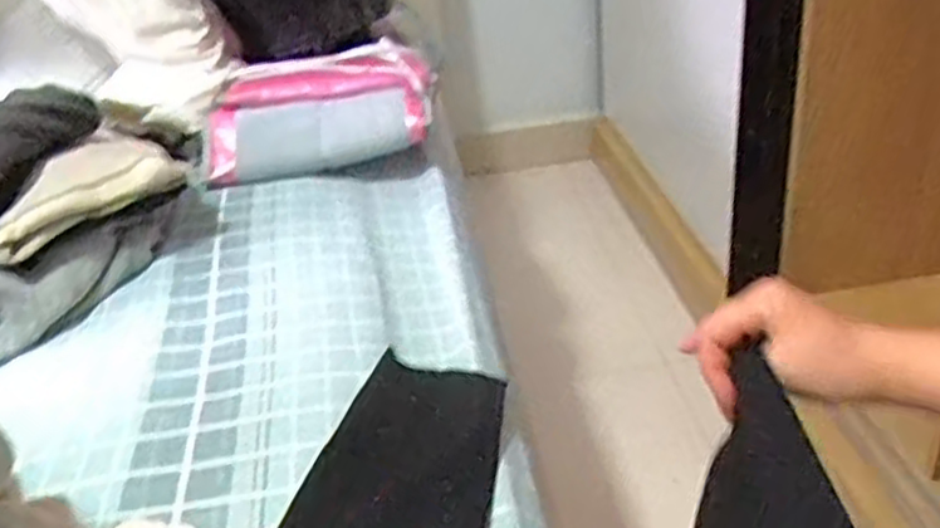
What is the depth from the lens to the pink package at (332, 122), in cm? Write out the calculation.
Opposite edges: (206, 135), (432, 88)
Physical size across the view ≈ 27.4 cm
Apparent size = √((432 - 206)² + (135 - 88)²) = 231 px
Focal length ≈ 870 px
Distance = focal length · physical size / apparent size = 870 · 27.4 / 231 = 103.2 cm
